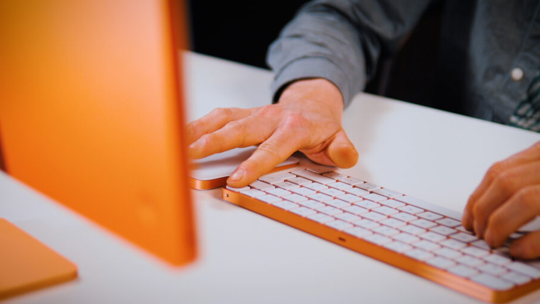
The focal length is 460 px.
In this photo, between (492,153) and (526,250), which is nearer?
(526,250)

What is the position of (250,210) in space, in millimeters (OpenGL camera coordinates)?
(-19, -58, -454)

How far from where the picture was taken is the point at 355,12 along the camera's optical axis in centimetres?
100

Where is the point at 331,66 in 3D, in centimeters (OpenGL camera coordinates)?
(11, 15, -81)

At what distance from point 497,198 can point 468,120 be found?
15.6 inches

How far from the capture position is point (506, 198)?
0.41 meters

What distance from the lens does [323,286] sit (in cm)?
34

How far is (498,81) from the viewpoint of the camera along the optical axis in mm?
1011

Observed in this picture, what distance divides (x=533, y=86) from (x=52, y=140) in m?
1.00

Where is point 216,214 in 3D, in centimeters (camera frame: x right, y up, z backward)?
(-5, -6, -44)

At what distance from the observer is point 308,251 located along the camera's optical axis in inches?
15.2

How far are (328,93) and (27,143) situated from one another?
54cm

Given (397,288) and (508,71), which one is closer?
(397,288)

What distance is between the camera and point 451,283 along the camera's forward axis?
0.34 metres

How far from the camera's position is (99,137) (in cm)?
21

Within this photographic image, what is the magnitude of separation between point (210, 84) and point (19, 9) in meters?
0.66

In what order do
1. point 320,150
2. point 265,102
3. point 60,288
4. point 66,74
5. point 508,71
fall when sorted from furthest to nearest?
1. point 508,71
2. point 265,102
3. point 320,150
4. point 60,288
5. point 66,74

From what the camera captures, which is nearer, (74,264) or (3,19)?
(3,19)

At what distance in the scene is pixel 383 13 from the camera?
103cm

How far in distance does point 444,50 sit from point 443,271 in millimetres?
960

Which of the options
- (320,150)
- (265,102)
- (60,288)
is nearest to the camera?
(60,288)

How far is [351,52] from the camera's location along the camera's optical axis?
93cm

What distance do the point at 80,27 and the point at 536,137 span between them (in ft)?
2.32
